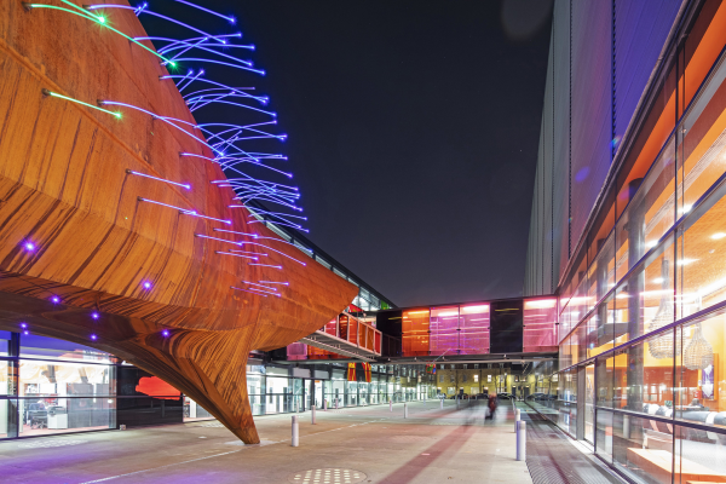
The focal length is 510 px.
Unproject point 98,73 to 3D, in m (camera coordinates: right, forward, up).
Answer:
(-2.58, 4.96, 1.65)

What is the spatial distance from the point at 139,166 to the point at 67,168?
1.08 metres

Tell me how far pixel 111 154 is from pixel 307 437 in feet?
47.7

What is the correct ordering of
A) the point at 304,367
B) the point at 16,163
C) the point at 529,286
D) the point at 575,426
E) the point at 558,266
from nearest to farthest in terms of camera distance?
the point at 16,163 < the point at 575,426 < the point at 558,266 < the point at 304,367 < the point at 529,286

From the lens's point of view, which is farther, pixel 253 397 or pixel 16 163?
pixel 253 397

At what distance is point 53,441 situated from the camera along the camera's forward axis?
16.1 metres

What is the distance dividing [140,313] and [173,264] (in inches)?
53.2

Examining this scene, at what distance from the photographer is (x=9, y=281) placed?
5.55 meters

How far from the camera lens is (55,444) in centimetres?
1523

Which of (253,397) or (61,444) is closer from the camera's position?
(61,444)

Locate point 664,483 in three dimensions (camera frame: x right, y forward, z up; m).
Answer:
(4.47, 7.52, -3.57)

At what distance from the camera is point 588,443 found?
611 inches

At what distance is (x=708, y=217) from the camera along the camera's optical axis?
611 cm

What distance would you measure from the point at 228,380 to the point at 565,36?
809 inches

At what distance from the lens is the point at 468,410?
121 ft

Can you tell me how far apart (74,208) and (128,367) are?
18341mm

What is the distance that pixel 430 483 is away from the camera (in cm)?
978

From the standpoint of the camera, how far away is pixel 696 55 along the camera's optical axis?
6.40 metres

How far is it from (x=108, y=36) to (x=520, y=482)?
10007 millimetres

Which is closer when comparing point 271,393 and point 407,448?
point 407,448

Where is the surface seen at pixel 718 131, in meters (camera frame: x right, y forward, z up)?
(4.15, 5.94, 1.29)

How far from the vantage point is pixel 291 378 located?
32875 millimetres

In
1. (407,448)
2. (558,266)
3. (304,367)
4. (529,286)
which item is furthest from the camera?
(529,286)
